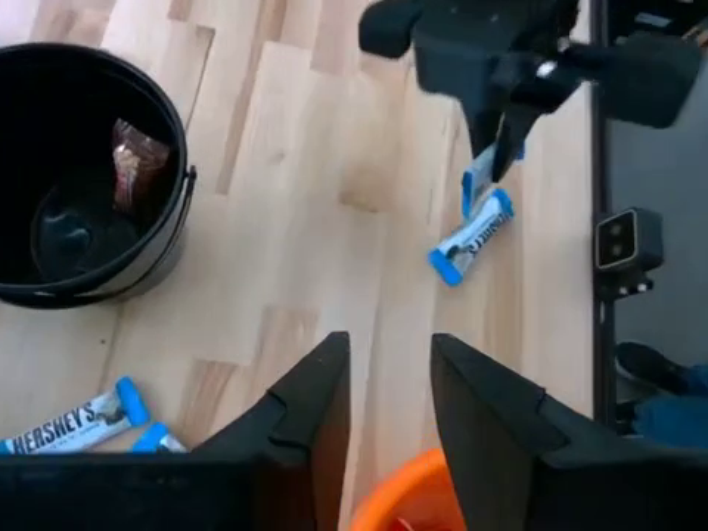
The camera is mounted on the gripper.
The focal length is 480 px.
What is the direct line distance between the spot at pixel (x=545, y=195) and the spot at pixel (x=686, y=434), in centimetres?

94.7 centimetres

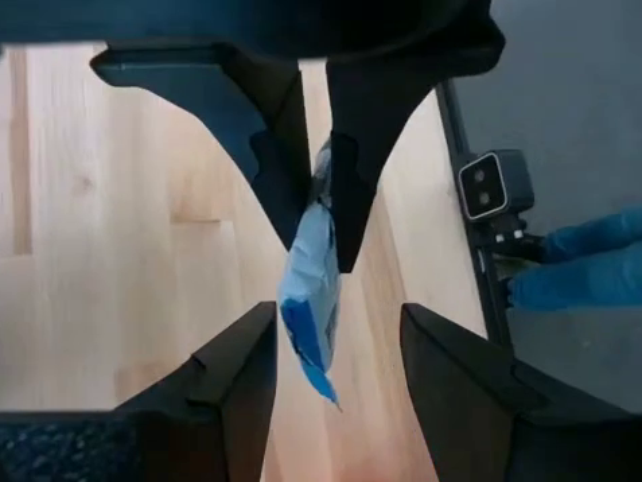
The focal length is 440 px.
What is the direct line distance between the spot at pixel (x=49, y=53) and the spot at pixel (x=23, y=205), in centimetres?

11.3 centimetres

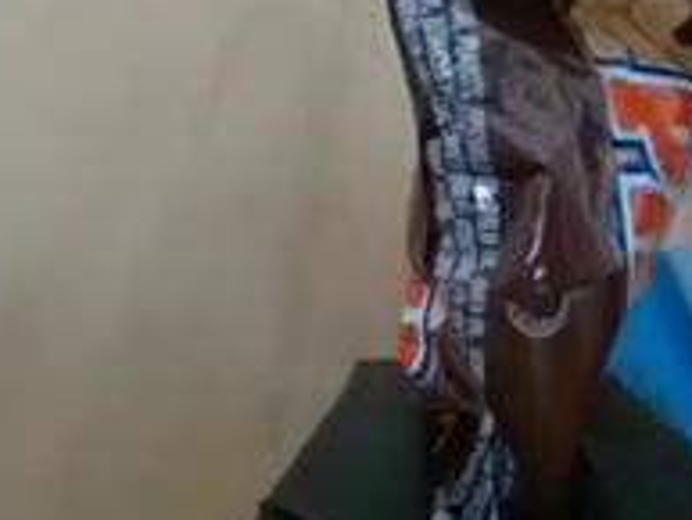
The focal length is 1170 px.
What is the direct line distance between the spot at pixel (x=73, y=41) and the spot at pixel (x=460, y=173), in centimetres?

6.1 centimetres

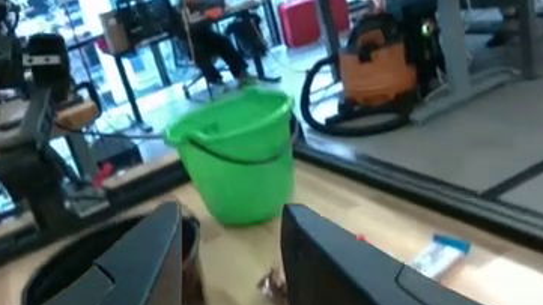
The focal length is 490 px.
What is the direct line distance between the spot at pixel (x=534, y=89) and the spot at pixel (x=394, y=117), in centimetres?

82.4 centimetres

